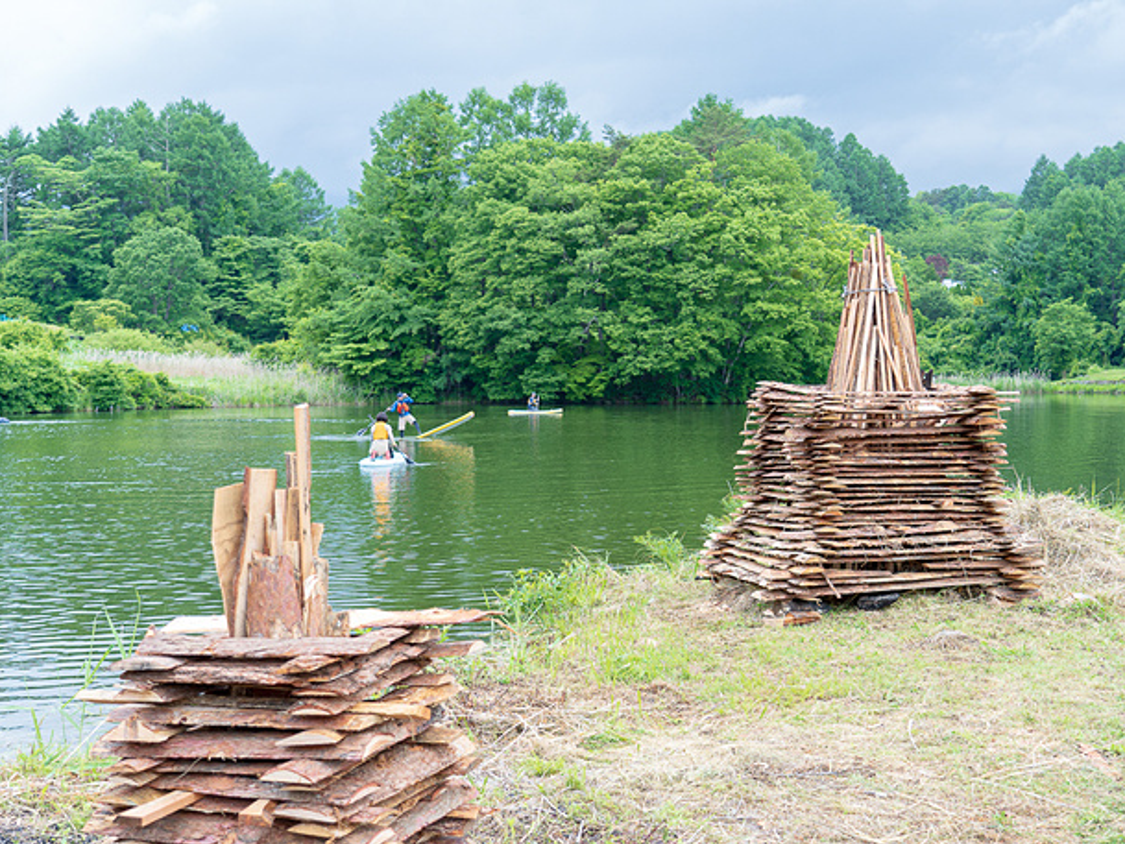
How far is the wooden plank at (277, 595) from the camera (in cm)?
384.0
